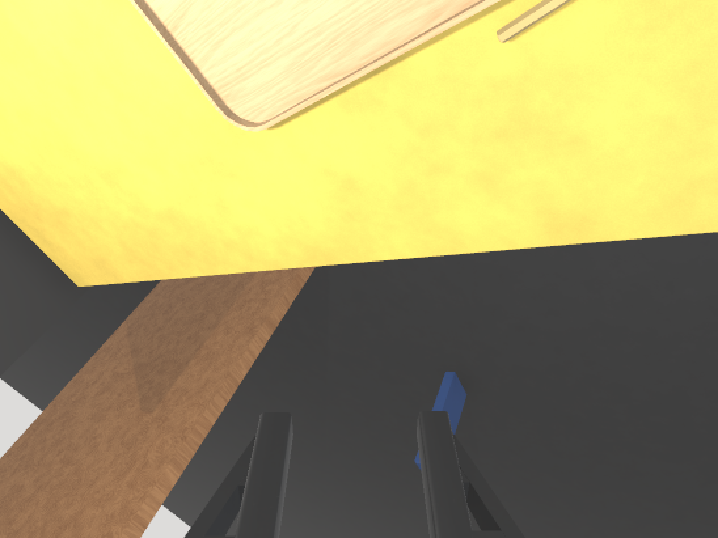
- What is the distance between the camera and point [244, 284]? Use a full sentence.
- From where the picture was taken, point [244, 284] is about 1.45 meters away.
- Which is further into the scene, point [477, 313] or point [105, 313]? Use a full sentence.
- Comparing how far point [477, 313] and point [105, 313] are from the camera, the farther is point [105, 313].
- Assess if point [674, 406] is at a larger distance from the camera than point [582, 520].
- Nope
